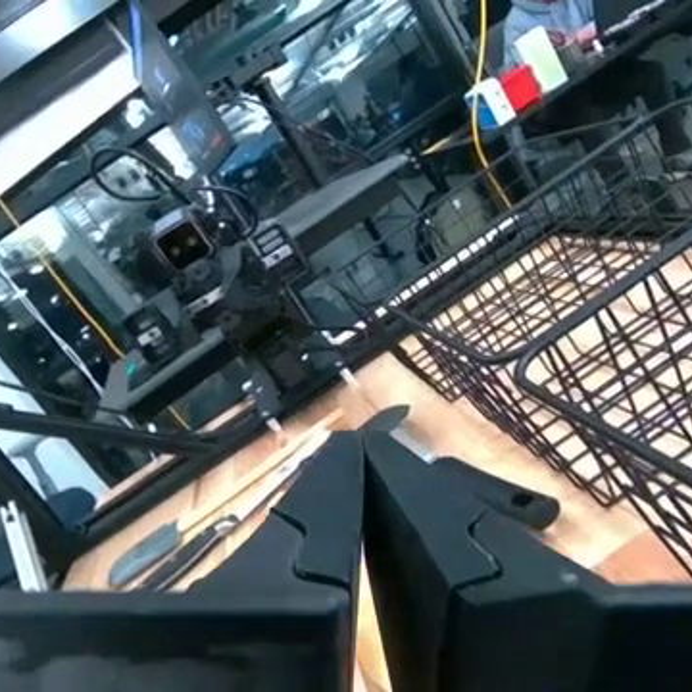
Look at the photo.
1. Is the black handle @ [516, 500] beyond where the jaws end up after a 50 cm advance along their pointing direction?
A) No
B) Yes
A
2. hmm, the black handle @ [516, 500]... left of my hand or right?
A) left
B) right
B
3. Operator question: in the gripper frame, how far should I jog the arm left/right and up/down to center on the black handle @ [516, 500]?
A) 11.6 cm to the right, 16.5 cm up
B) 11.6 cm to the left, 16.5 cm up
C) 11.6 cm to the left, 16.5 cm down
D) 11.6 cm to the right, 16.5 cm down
D
